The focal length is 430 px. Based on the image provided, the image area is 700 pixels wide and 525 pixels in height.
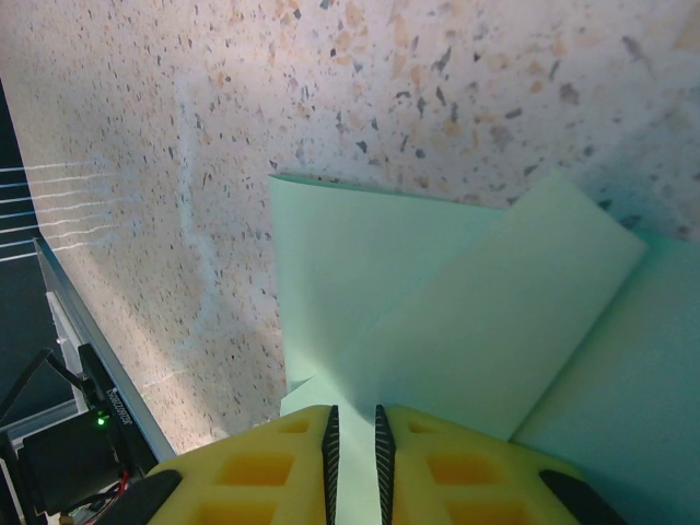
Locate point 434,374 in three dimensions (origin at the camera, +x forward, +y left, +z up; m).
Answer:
(0.082, -0.016, -0.021)

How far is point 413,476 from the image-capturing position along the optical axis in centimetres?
6.1

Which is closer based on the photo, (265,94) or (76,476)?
(265,94)

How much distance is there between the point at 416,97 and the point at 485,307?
0.118 ft

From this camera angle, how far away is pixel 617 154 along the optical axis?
5.0 cm

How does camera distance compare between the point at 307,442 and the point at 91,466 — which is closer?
the point at 307,442

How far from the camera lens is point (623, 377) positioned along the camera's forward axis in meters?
0.057

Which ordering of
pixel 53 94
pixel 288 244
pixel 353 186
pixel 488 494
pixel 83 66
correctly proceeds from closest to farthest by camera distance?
1. pixel 488 494
2. pixel 353 186
3. pixel 288 244
4. pixel 83 66
5. pixel 53 94

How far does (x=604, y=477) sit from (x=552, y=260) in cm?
3.4

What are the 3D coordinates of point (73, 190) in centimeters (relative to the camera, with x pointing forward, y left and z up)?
(28.5, 18.7, 5.1)

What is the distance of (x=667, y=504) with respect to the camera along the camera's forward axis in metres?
0.057

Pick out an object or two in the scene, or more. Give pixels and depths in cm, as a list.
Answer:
- paper (459, 317): 7.4 cm

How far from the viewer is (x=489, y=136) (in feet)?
0.202

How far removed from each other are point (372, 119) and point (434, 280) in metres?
0.031

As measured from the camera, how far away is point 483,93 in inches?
2.38

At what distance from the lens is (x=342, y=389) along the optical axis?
107 mm

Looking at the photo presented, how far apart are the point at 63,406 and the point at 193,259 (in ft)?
2.226

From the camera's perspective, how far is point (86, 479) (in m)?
0.320
